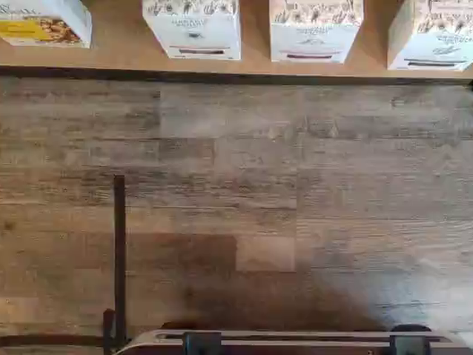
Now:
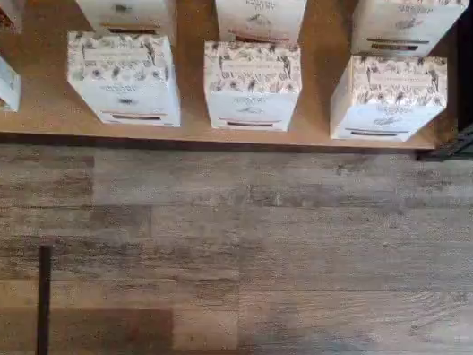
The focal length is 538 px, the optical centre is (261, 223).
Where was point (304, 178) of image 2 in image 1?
[359, 111]
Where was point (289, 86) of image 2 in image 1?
[352, 17]
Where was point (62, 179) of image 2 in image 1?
[132, 113]
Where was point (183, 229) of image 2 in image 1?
[243, 161]
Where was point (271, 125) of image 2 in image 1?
[330, 56]
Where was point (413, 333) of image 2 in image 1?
[462, 258]
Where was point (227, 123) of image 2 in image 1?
[288, 56]
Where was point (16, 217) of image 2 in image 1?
[91, 149]
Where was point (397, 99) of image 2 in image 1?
[457, 29]
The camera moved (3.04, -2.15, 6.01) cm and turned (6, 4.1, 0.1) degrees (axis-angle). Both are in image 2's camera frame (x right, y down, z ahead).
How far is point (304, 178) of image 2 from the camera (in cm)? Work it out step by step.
In image 1: (359, 111)
Lens distortion: small
Corrected for the turn = (359, 111) rotated by (-6, -4.1, -0.1) degrees = (318, 169)
Disparity in x = 318 - 304 = 14 px
Pixels from centre = 318 - 261 = 57 px
Depth = (focal length × move right - pixels from centre × move ahead) / disparity = (538 × 3.04 - 57 × 6.01) / 14 = (1635.52 - 342.57) / 14 = 1292.95 / 14 = 92.4 cm
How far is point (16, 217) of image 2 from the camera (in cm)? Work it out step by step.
In image 1: (91, 149)
Lens distortion: small
Corrected for the turn = (91, 149) rotated by (-6, -4.1, -0.1) degrees = (49, 205)
Disparity in x = 49 - 16 = 33 px
Pixels from centre = 49 - 261 = -212 px
Depth = (focal length × move right - pixels from centre × move ahead) / disparity = (538 × 3.04 - (-212) × 6.01) / 33 = (1635.52 - (-1274.12)) / 33 = 2909.64 / 33 = 88.2 cm
